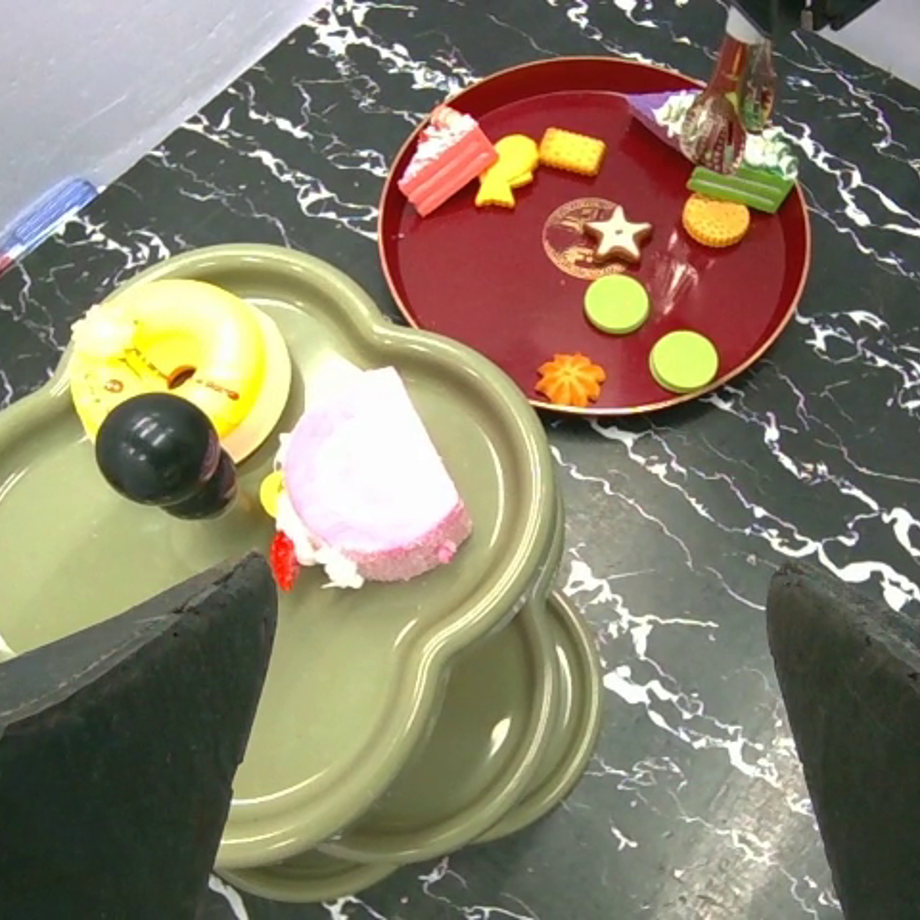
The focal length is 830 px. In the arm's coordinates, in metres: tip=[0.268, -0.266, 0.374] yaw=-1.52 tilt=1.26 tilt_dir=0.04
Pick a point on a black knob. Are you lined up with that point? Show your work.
Black knob: pixel (165, 464)
Spot straight below the gripper: (508, 703)
Error right in the image ≈ -0.086 m
Error up in the image ≈ 0.037 m
Image right, in the arm's axes = (cos(yaw), sin(yaw)) = (cos(-1.52), sin(-1.52)) = (0.051, -0.999)
Image up, in the arm's axes = (-sin(yaw), cos(yaw)) = (0.999, 0.051)
Move = error right × image right + error up × image up = -0.086 × (0.051, -0.999) + 0.037 × (0.999, 0.051) = (0.033, 0.088) m
New position = tip + move = (0.268, -0.266) + (0.033, 0.088) = (0.301, -0.178) m
Distance to move = √(0.033² + 0.088²) = 0.094 m
Lined up (within 0.02 m)? 0.094 ≥ 0.02, so no
